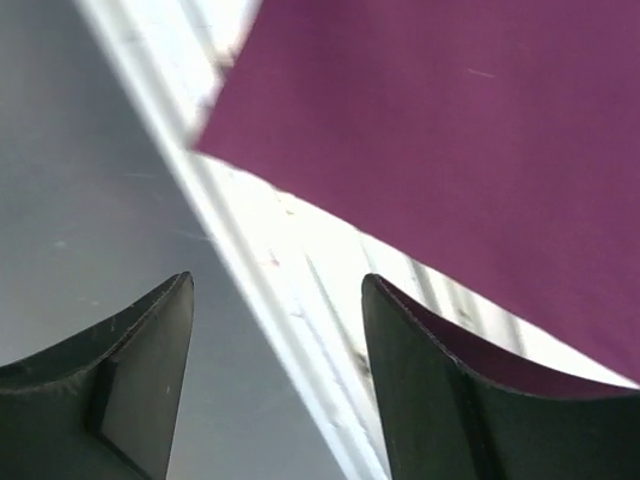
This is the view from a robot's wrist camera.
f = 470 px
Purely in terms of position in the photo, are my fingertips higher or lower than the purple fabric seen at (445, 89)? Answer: lower
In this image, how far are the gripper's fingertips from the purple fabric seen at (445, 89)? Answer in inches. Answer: about 3.9 inches
